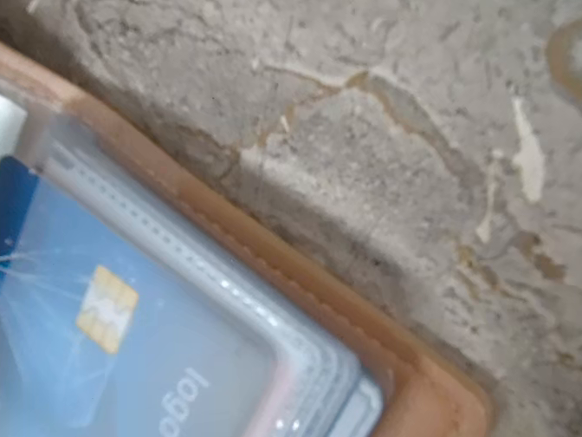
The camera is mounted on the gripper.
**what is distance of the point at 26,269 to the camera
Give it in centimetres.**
Somewhere near 9.7 cm.

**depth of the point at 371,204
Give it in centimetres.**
Somewhere near 8.8 cm.

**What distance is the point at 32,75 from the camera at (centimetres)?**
Estimated at 10.7 cm.

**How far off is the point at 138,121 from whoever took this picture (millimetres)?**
I'd say 104 mm.

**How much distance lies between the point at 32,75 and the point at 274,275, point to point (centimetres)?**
Approximately 5.4 cm.

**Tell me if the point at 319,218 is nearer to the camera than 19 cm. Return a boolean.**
True

